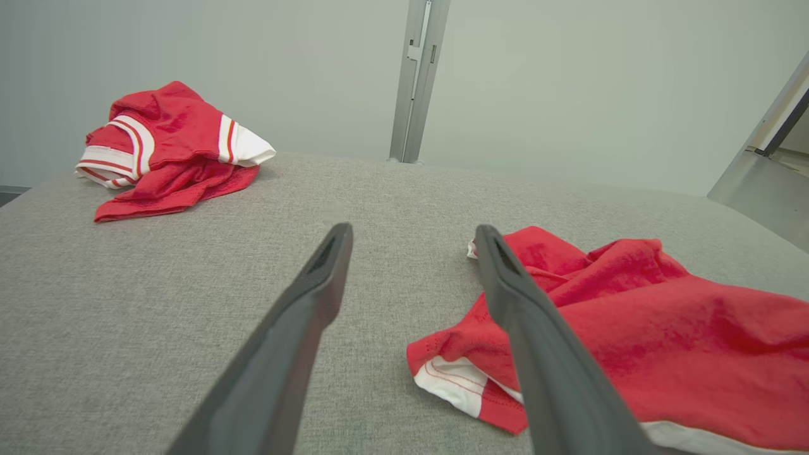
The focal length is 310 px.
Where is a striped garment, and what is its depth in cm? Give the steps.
Location: (170, 145)
Edges: (86, 177), (237, 123)
Size in the image = √((237 - 86)² + (177 - 123)²) = 160 px
Physical size ≈ 15.3 cm
Depth = focal length × physical size / size in the image = 310 × 15.3 / 160 = 29.6 cm
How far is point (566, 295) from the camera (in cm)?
20.1
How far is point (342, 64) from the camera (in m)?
0.64
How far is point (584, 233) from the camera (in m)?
0.34
